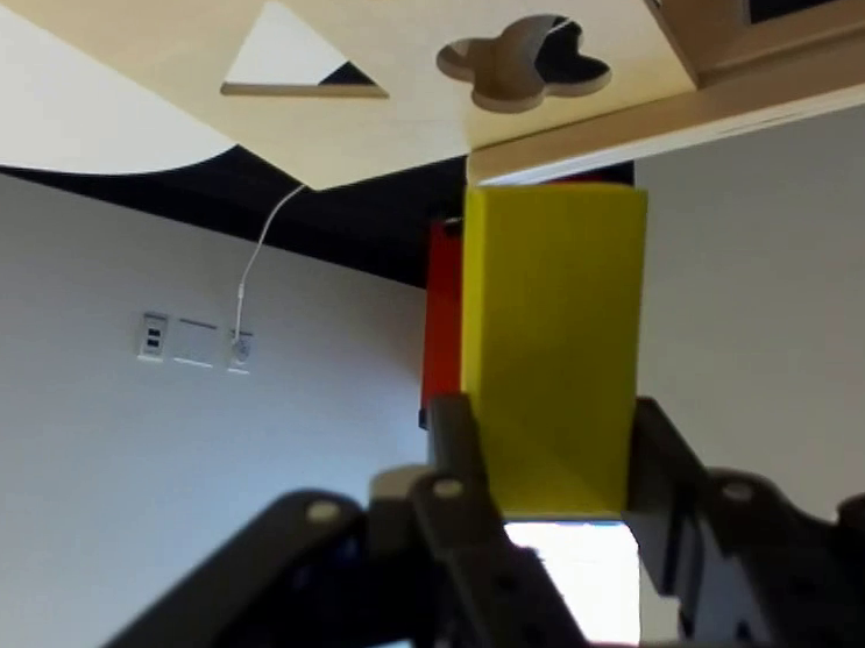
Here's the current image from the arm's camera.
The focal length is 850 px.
Need depth of the yellow block from the camera. A rough figure will do.
0.16 meters.

Do you know how wide the yellow block is? A rough figure will do.
0.03 meters.

What length does the yellow block have? A rough figure will do.
0.06 meters.

